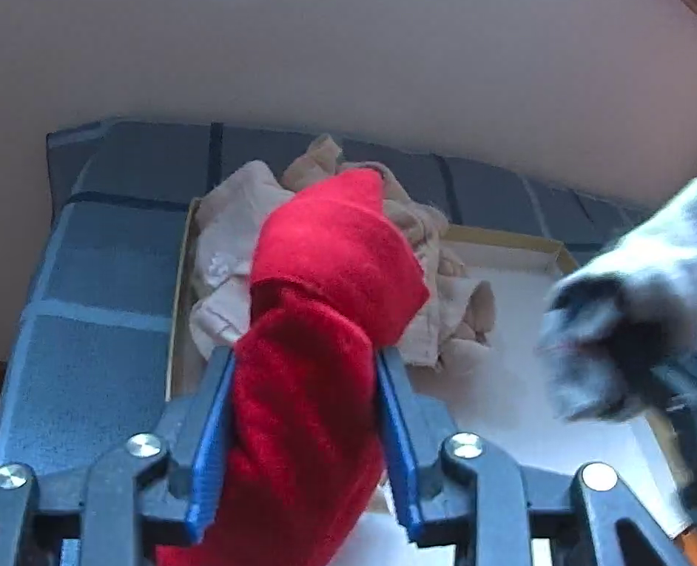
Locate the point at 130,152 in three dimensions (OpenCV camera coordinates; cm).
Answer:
(-15.9, -9.5, 29.5)

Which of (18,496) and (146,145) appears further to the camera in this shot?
(146,145)

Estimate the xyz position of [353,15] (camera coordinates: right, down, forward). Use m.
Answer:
(0.008, -0.215, 0.320)

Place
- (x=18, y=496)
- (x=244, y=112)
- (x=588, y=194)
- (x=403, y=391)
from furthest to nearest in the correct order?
1. (x=588, y=194)
2. (x=244, y=112)
3. (x=403, y=391)
4. (x=18, y=496)

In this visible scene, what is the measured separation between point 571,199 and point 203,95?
39.3 cm

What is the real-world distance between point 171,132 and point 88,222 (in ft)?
0.392

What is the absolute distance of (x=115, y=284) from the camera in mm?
215

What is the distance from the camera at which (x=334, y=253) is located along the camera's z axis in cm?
10.6

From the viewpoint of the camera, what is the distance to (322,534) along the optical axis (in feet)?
0.333

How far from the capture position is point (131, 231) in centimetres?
24.4

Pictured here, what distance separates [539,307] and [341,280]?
25.4 cm

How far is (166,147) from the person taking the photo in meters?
0.309

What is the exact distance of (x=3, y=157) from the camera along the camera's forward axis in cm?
32.5

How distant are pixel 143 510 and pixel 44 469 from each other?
4.66 inches

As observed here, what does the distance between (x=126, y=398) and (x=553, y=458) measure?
21.9 centimetres

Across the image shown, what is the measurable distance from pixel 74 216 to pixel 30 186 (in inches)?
7.55

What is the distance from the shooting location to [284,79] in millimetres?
350

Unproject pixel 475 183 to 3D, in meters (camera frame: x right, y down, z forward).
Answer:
(0.118, -0.089, 0.397)

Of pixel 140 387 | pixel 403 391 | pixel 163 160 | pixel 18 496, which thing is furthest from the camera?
pixel 163 160

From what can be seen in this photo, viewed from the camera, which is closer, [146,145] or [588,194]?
[146,145]

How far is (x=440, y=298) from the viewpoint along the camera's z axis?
220 mm

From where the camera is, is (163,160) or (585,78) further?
(585,78)

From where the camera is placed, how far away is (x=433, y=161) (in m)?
0.400
